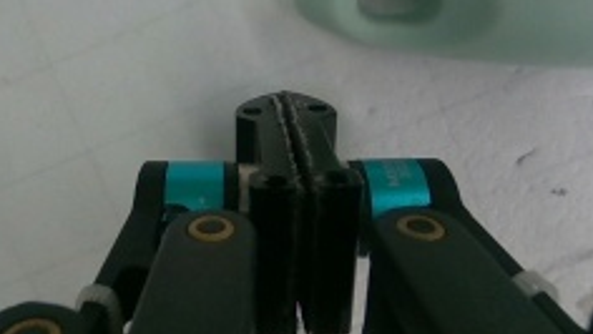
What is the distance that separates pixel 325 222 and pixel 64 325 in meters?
0.03

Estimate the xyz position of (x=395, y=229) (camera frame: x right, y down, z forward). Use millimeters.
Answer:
(11, 7, 67)

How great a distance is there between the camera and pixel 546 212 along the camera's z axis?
11.9cm

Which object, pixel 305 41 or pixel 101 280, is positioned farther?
pixel 305 41

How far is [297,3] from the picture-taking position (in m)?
0.11

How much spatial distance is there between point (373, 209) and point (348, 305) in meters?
0.01

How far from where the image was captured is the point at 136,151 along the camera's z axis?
10.9 cm

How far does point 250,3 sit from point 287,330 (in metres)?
0.06

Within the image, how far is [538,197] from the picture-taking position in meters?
0.12

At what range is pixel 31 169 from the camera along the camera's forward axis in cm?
10.8

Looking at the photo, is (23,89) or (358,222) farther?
(23,89)

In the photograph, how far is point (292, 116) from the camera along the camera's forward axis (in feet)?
0.28

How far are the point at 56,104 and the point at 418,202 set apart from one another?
0.07 meters

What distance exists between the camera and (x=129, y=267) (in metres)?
0.07

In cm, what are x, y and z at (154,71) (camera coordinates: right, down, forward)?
(-2.9, -1.9, 10.6)

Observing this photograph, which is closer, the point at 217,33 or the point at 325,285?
the point at 325,285

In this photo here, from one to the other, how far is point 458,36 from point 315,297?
64mm

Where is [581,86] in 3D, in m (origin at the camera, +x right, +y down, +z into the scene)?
(0.055, -0.016, 0.114)

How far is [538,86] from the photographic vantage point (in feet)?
0.37

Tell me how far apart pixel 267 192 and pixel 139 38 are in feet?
0.18

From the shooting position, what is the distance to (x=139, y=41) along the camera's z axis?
10.5 centimetres
